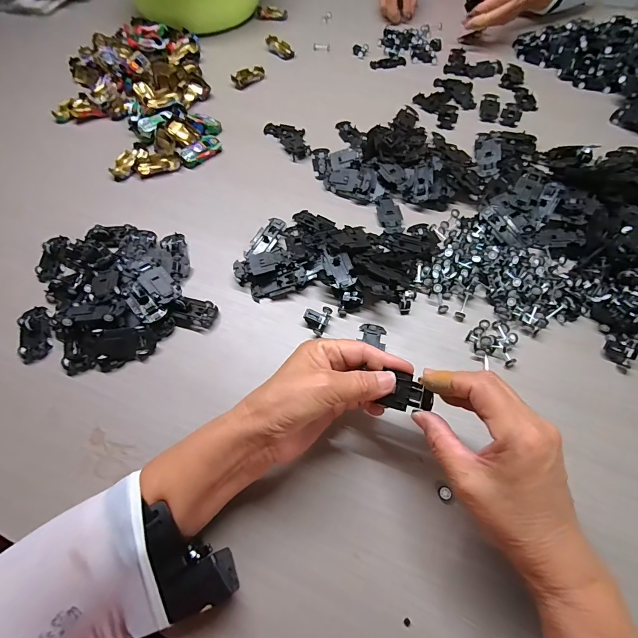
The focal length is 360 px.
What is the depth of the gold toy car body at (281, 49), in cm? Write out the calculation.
Edges: (265, 39), (294, 56)
True span: about 6.5 cm
Span in the image = sqrt((294 - 265)^2 + (56 - 39)^2) = 34 px
Distance from the camera = focal length * true span / span in the image = 360 * 6.5 / 34 = 68.8 cm
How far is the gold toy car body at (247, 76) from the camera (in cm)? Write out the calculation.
Edges: (233, 83), (263, 68)
True span: about 6.1 cm
Span in the image = sqrt((263 - 233)^2 + (83 - 68)^2) = 34 px
Distance from the camera = focal length * true span / span in the image = 360 * 6.1 / 34 = 64.6 cm
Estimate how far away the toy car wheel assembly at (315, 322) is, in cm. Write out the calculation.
Edges: (328, 307), (316, 337)
True span: about 3.5 cm
Span in the image = sqrt((328 - 316)^2 + (337 - 307)^2) = 32 px
Distance from the camera = focal length * true span / span in the image = 360 * 3.5 / 32 = 39.4 cm
